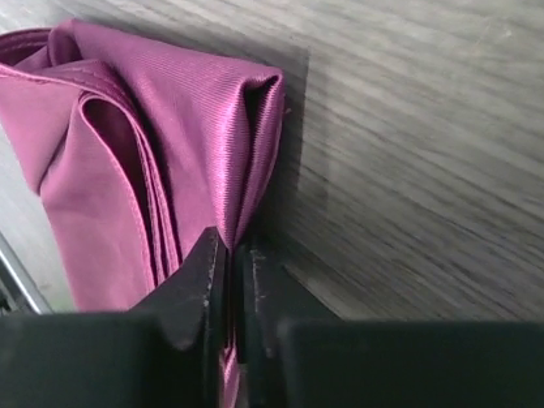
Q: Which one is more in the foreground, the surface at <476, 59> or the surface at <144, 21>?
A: Going with the surface at <476, 59>.
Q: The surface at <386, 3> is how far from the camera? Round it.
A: It's roughly 0.09 m from the lens.
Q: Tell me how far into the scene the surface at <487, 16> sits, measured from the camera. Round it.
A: It's 0.08 m away.
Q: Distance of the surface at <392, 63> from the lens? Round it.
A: I'd estimate 0.10 m.
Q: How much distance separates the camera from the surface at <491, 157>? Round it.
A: The camera is 0.09 m from the surface at <491, 157>.
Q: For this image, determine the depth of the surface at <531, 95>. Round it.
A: I'd estimate 0.08 m.
